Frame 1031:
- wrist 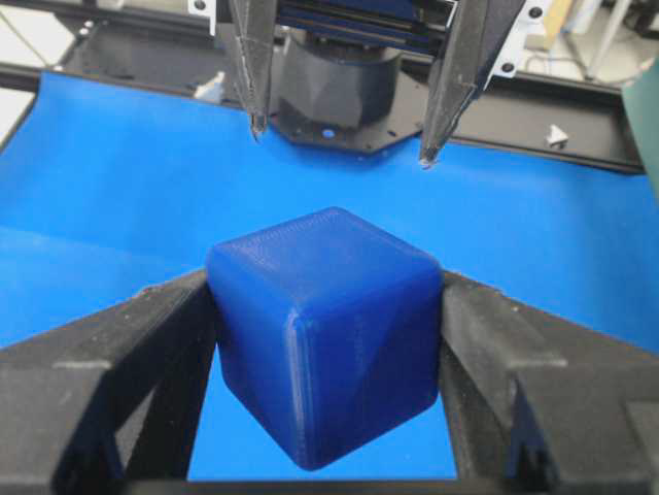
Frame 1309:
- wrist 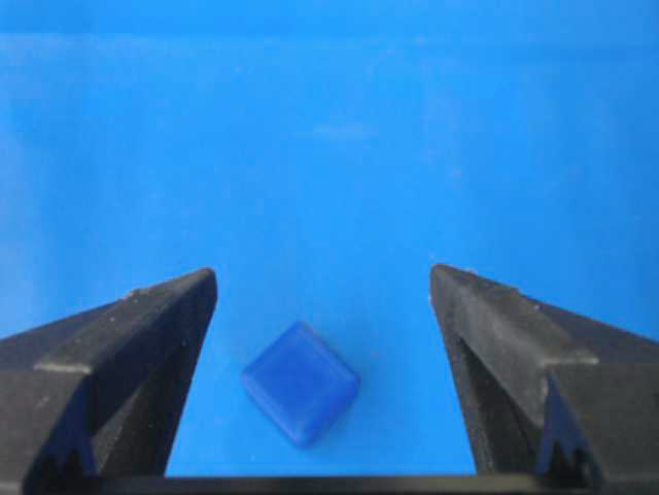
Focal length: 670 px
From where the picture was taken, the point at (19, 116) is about 14.6 inches away.
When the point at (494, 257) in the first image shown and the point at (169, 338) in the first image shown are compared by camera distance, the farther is the point at (494, 257) in the first image shown.
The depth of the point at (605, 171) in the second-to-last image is 29.5 inches.
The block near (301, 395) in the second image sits 10.9 inches from the camera.
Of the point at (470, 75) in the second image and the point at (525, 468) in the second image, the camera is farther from the point at (470, 75) in the second image.
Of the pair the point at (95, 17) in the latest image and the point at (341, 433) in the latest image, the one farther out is the point at (95, 17) in the latest image.
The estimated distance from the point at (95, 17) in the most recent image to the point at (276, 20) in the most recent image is 4.2 inches.
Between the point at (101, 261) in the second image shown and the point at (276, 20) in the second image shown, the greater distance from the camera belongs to the point at (276, 20) in the second image shown.
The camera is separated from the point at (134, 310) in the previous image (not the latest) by 4.6 inches.
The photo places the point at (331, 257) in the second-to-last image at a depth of 5.4 inches.
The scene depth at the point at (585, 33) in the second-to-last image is 102.8 inches.
